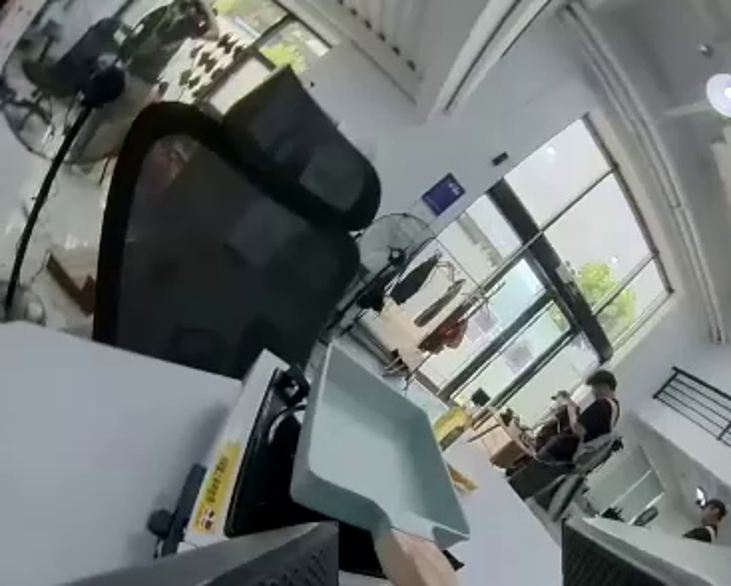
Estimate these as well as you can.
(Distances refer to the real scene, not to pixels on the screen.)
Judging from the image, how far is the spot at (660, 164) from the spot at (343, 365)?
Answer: about 5.05 m
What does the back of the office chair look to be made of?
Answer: It looks like black mesh fabric on a dark frame.
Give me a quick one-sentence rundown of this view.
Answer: A tilted view of a bright room with a pale square pan on a white table, a black mesh office chair behind it, and people sitting near large windows.
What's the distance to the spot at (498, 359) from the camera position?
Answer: about 4.20 m
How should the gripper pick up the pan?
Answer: Grip it by the handle and keep it level while lifting.
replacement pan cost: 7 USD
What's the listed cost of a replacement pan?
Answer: A replacement pan is listed at 7 USD.
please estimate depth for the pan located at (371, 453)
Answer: about 0.29 m
